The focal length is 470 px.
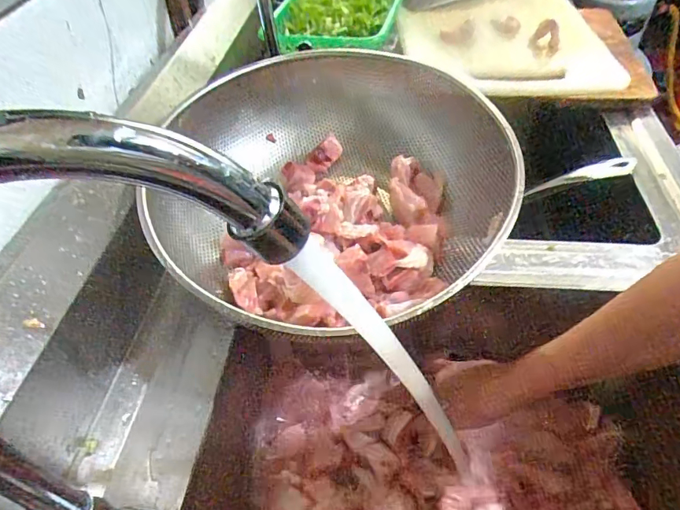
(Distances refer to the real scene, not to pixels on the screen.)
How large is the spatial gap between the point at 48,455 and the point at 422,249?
1.098ft

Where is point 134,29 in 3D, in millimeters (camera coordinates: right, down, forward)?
(-212, -233, 489)

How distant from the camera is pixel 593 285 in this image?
1.465ft

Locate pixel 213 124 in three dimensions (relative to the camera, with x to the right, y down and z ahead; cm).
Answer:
(-13.9, -14.3, 51.9)

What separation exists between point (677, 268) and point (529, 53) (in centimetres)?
53.8

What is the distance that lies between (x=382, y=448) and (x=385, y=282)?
216mm

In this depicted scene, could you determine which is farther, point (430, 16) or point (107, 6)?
point (430, 16)

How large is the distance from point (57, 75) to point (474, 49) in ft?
2.004

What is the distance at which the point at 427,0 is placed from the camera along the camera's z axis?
814 millimetres

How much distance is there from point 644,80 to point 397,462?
0.594m

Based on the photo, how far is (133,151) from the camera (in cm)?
12.7

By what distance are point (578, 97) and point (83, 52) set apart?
22.96 inches

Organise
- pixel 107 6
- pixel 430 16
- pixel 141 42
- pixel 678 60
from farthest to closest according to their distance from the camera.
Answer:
pixel 678 60
pixel 430 16
pixel 141 42
pixel 107 6

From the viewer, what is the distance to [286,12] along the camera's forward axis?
2.312ft

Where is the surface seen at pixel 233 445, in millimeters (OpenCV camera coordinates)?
(-120, 215, 532)

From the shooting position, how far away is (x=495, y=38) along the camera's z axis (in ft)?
2.501

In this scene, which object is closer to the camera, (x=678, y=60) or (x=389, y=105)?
(x=389, y=105)

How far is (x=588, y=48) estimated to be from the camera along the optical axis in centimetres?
84.0

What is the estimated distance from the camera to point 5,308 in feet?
0.987

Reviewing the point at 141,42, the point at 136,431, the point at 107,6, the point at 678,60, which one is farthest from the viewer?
the point at 678,60

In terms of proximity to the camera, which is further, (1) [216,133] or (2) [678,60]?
(2) [678,60]

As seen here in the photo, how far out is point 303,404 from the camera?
1.830 ft

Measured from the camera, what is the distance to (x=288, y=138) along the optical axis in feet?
1.825
